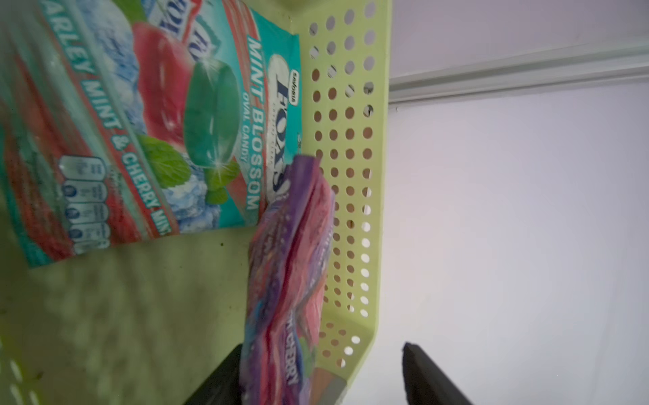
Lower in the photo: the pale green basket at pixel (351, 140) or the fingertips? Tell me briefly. In the photo, the fingertips appear lower than the pale green basket at pixel (351, 140).
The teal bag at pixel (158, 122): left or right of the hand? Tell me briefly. Going by the photo, left.
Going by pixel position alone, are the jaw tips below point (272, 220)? Yes.
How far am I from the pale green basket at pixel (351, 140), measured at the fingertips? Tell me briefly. It's 0.136 metres.
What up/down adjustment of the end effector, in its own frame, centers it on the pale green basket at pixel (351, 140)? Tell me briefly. The gripper should go 0.057 metres up.
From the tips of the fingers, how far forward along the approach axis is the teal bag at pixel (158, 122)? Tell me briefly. 0.038 metres in the pointing direction.
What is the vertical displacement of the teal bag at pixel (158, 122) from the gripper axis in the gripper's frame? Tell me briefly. 0.078 metres up relative to the gripper axis.
